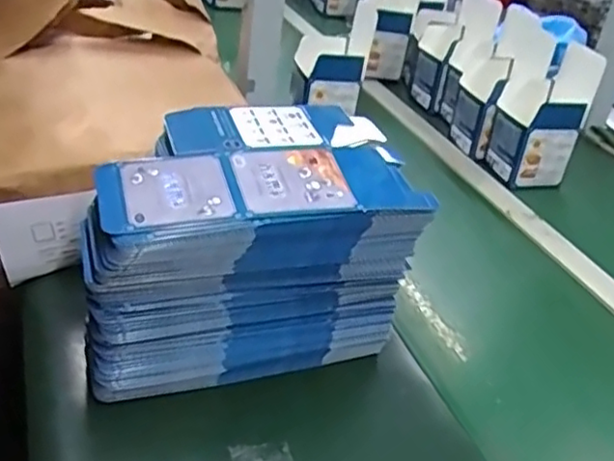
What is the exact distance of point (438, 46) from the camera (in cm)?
103.3

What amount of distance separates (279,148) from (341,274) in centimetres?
10.9

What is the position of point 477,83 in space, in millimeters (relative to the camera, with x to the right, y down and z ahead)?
(241, -208, 947)

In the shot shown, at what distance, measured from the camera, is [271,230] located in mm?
464

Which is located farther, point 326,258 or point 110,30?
point 110,30

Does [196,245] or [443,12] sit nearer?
[196,245]

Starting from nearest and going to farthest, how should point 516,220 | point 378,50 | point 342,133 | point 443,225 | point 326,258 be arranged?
point 326,258 → point 342,133 → point 516,220 → point 443,225 → point 378,50

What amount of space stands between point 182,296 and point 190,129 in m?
0.146

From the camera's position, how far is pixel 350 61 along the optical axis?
2.890ft

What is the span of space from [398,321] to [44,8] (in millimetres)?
544

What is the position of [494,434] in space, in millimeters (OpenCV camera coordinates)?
(292, 318, 1046)

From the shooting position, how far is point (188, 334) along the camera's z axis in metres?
0.493

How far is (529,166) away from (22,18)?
2.105 ft

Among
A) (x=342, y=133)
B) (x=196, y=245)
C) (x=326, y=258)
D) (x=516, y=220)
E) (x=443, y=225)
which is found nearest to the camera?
(x=196, y=245)

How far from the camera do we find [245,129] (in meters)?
0.540

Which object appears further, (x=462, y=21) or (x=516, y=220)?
(x=462, y=21)

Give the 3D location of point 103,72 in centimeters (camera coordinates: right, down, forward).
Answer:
(-23.1, -18.0, 75.6)

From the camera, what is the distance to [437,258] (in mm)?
1007

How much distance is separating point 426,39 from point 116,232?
2.468 ft

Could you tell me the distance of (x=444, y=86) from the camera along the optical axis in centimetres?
101.3

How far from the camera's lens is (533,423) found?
3.354ft

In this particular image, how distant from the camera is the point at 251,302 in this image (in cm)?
50.1

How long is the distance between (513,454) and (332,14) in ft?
2.964
